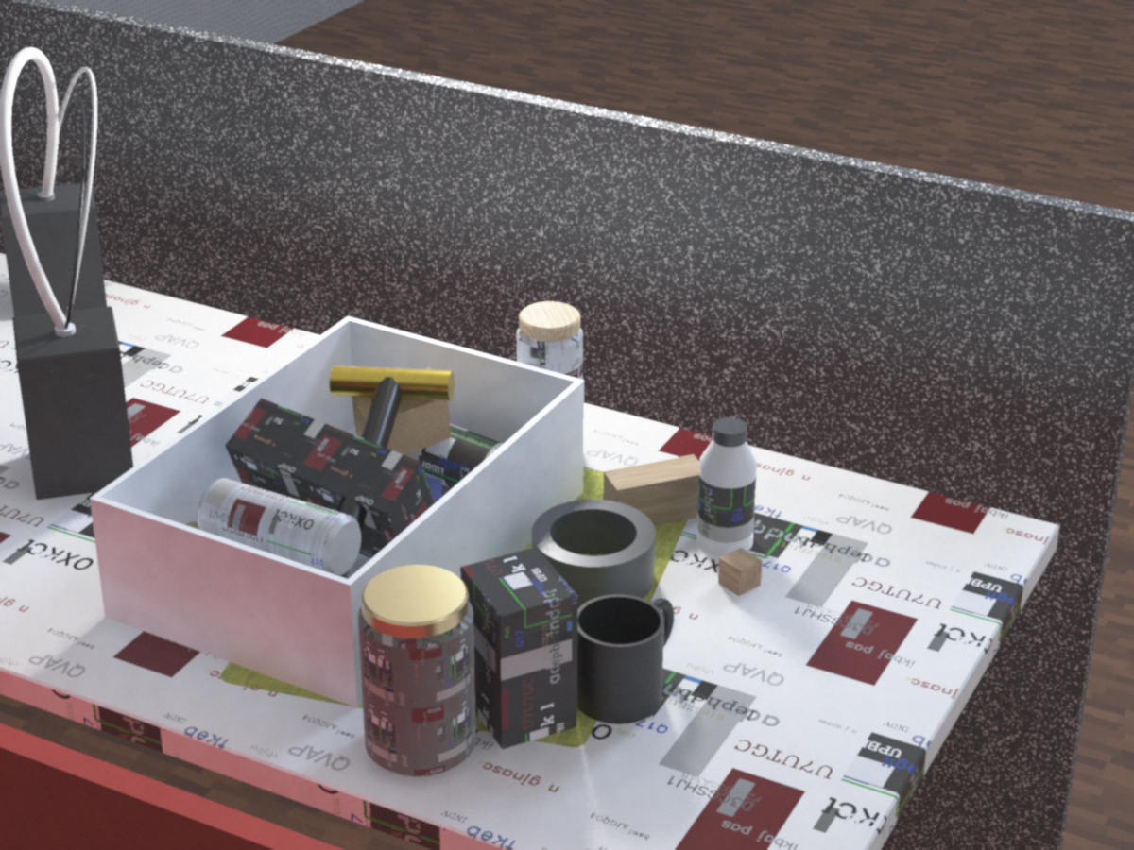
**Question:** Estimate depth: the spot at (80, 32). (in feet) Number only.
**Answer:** 8.2

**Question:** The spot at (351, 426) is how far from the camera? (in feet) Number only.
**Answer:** 6.9

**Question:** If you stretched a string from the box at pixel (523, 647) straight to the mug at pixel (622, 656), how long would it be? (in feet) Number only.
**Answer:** 0.3

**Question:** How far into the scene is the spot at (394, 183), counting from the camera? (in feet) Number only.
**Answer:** 7.8

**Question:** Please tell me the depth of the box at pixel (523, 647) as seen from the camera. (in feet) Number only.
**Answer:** 5.4

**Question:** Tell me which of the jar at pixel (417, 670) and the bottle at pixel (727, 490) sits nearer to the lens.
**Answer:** jar

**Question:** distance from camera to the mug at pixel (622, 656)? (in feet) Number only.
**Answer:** 5.5

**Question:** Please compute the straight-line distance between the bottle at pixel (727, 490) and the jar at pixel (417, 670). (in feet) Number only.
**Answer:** 1.3

